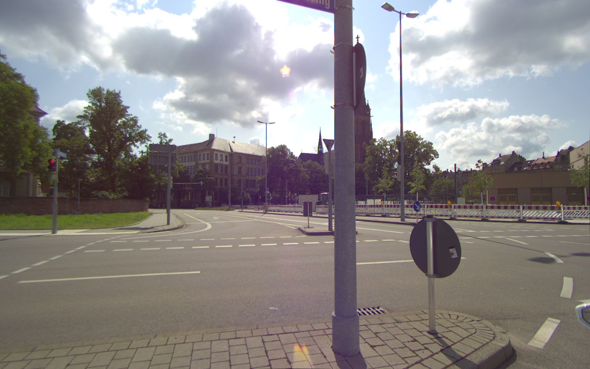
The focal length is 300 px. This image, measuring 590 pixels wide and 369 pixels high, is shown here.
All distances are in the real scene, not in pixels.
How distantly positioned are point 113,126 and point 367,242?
2323 inches

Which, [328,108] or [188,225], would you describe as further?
[188,225]

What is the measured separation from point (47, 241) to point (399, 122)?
17.1 metres

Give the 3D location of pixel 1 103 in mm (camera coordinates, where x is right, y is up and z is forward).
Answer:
(-31327, 8454, 32024)

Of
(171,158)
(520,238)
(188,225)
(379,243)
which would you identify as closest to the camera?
(379,243)

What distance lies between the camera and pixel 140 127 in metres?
58.4

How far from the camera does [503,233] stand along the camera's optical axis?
11.5 meters

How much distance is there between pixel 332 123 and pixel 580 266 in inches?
271

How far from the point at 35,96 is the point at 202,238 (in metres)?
42.1

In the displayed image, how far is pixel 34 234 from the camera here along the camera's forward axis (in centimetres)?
1190

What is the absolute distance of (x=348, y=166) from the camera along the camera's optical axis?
2.73 metres

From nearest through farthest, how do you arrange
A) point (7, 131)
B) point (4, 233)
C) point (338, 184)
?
point (338, 184) → point (4, 233) → point (7, 131)

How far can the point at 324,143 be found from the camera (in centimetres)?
1279

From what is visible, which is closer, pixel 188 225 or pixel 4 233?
pixel 4 233

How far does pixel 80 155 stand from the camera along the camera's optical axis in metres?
67.8

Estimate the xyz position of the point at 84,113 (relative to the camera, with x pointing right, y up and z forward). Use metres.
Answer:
(-38.96, 12.83, 55.37)

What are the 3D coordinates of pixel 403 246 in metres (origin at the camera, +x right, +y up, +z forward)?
(2.98, -1.61, 8.52)

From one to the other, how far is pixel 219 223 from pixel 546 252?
16.8 metres

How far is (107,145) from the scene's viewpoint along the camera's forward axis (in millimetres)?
57405

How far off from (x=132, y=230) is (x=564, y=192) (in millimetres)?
40693

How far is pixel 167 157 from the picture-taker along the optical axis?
20.1 meters

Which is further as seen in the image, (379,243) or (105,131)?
(105,131)

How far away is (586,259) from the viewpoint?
22.7 ft
